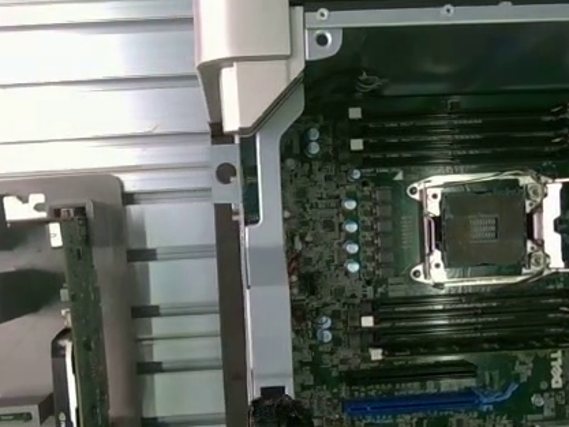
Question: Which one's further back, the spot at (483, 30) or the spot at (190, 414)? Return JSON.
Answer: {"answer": "spot at (190, 414)"}

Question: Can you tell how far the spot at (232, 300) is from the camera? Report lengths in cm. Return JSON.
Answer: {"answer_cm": 35.6}

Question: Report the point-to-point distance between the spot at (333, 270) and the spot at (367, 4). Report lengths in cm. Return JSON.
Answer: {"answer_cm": 18.6}

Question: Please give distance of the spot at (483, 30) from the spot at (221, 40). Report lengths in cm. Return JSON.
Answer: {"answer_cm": 11.0}

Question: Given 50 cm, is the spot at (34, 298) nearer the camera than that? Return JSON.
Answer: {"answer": true}

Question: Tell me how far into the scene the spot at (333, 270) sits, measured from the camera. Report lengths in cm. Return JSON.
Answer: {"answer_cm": 36.1}

